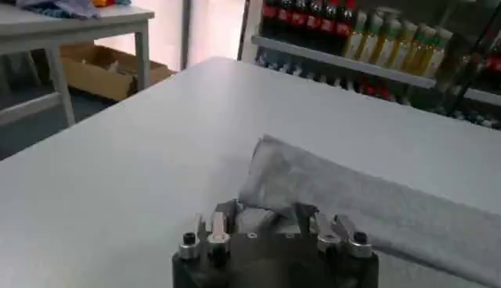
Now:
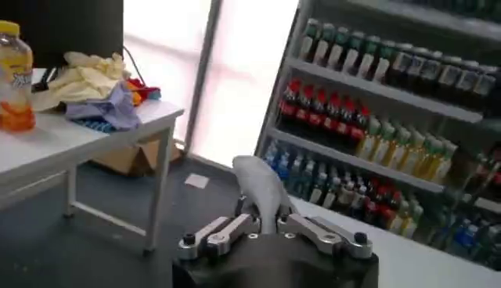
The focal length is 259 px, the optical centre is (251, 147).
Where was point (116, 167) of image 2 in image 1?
[113, 96]
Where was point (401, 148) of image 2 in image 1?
[391, 42]
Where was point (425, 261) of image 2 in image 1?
[365, 105]
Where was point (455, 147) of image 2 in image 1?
[451, 34]
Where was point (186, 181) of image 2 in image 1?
hidden
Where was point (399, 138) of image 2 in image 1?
[389, 30]
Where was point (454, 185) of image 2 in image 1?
[444, 76]
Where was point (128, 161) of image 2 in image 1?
[124, 89]
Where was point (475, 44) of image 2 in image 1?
out of view
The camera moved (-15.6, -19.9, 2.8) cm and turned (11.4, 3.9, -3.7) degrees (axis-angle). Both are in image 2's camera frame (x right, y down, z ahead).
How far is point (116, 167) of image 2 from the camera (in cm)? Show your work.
Same point in image 1: (113, 96)
Lens distortion: small
Without the rotation = (113, 96) rotated by (-11.4, -3.9, 3.7) degrees = (95, 138)
Disparity in y = 138 - 167 = -29 px
Pixels from centre = 138 - 147 = -9 px
Depth = (focal length * move down - pixels from centre * move ahead) / disparity = (259 * (-19.9) - (-9) * 2.8) / (-29) = (-5154.1 - (-25.2)) / (-29) = -5128.9 / (-29) = 176.9 cm
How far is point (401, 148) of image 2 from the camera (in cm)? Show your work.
Same point in image 1: (391, 42)
Lens distortion: small
Without the rotation = (391, 42) rotated by (-11.4, -3.9, 3.7) degrees = (367, 108)
Disparity in y = 108 - 148 = -40 px
Pixels from centre = 108 - 147 = -39 px
Depth = (focal length * move down - pixels from centre * move ahead) / disparity = (259 * (-19.9) - (-39) * 2.8) / (-40) = (-5154.1 - (-109.2)) / (-40) = -5044.9 / (-40) = 126.1 cm
